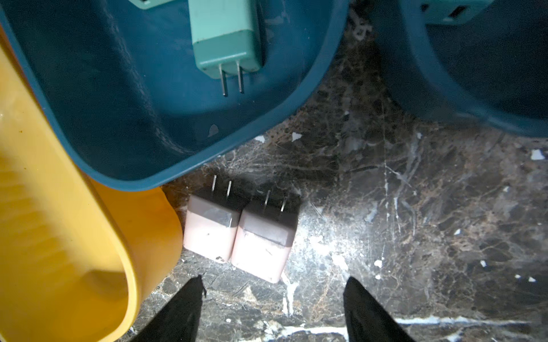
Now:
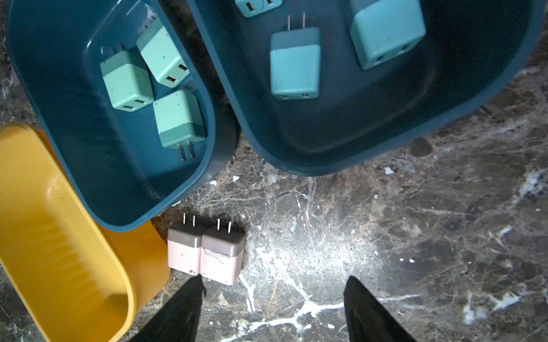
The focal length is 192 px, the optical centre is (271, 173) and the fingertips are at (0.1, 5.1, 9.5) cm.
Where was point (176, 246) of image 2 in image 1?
[199, 220]
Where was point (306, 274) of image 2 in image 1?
[375, 278]
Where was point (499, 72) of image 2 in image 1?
out of view
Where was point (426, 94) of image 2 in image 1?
out of view
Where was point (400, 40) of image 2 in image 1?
out of view
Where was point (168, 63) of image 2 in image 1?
out of view
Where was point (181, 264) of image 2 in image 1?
[205, 246]
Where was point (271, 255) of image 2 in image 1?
[330, 248]
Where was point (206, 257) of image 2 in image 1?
[245, 242]
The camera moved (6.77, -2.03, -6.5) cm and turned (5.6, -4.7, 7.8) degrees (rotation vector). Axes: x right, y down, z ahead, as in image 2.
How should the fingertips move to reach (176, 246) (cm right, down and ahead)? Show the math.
In image 1: (199, 220)
Lens distortion: small
With the camera's turn undone = (199, 220) rotated by (-5.6, 4.7, -7.8) degrees = (223, 247)
Parallax in x = 223 − 176 = 47 px
Pixels from centre = 223 − 271 = -48 px
Depth = (focal length × move right − pixels from centre × move ahead) ÷ parallax = (192 × 6.77 − (-48) × (-6.5)) ÷ 47 = (1299.84 − 312) ÷ 47 = 987.84 ÷ 47 = 21.0 cm
Right of the camera ≈ -10.4 cm
Down from the camera ≈ 7.4 cm
Offset = (right, down, depth) − fingertips = (-10.4, 7.4, 21.0) − (0.1, 5.1, 9.5) = (-10.5, 2.3, 11.5) cm
Would the fingertips close on that exact spot? no
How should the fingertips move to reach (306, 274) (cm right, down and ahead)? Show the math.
In image 1: (375, 278)
Lens distortion: small
With the camera's turn undone = (375, 278) rotated by (-5.6, 4.7, -7.8) degrees = (420, 292)
Parallax in x = 420 − 306 = 114 px
Pixels from centre = 420 − 271 = 149 px
Depth = (focal length × move right − pixels from centre × move ahead) ÷ parallax = (192 × 6.77 − 149 × (-6.5)) ÷ 114 = (1299.84 − (-968.5)) ÷ 114 = 2268.34 ÷ 114 = 19.9 cm
Right of the camera ≈ 3.6 cm
Down from the camera ≈ 9.8 cm
Offset = (right, down, depth) − fingertips = (3.6, 9.8, 19.9) − (0.1, 5.1, 9.5) = (3.5, 4.7, 10.4) cm
Would the fingertips close on that exact spot? no
